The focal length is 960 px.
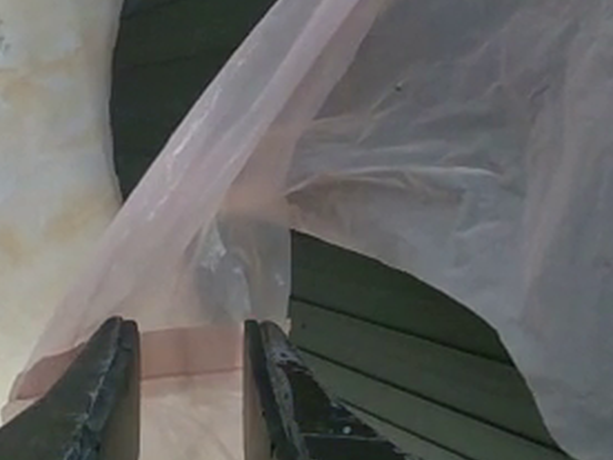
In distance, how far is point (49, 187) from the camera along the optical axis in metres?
0.24

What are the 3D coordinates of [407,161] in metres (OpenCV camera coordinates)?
(0.016, -0.011, 0.162)

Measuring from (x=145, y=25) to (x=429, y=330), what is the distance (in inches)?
4.53

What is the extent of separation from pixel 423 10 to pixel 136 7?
111 millimetres

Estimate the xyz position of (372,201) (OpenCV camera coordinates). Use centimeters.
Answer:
(1.1, -0.5, 16.6)

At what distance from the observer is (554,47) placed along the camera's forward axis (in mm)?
144

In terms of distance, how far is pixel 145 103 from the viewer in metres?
0.23

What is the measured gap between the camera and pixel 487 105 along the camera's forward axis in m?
0.15

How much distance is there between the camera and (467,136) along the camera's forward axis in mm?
156

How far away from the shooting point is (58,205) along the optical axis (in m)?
0.25

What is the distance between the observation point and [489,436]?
162 mm

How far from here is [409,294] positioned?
0.573ft

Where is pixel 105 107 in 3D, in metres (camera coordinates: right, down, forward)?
(-0.054, -0.033, 0.253)

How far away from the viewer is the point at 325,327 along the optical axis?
0.627ft

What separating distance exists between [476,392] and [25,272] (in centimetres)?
12.8
